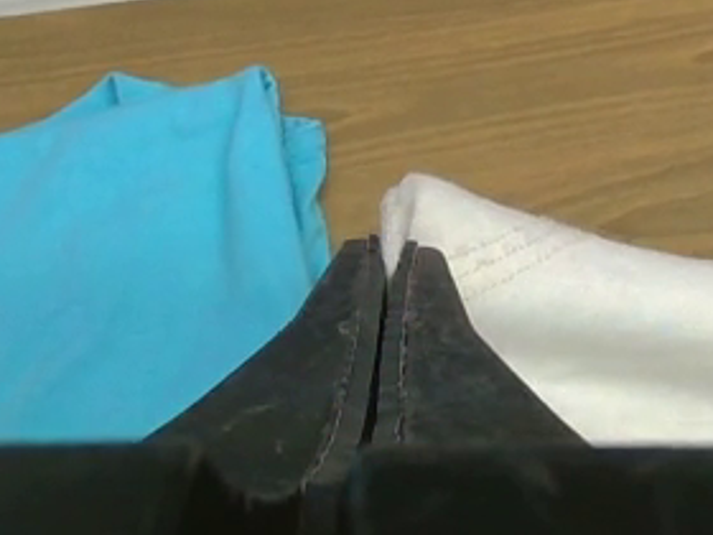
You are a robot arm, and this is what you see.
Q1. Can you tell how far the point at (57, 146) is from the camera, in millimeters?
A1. Around 371 millimeters

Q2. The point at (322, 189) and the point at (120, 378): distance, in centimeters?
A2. Around 10.1 centimeters

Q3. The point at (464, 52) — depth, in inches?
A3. Around 15.8 inches

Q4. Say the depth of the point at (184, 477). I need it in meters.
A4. Around 0.040 meters

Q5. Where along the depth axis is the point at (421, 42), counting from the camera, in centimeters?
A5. Around 40.5 centimeters

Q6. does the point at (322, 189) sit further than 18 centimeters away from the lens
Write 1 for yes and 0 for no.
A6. 1

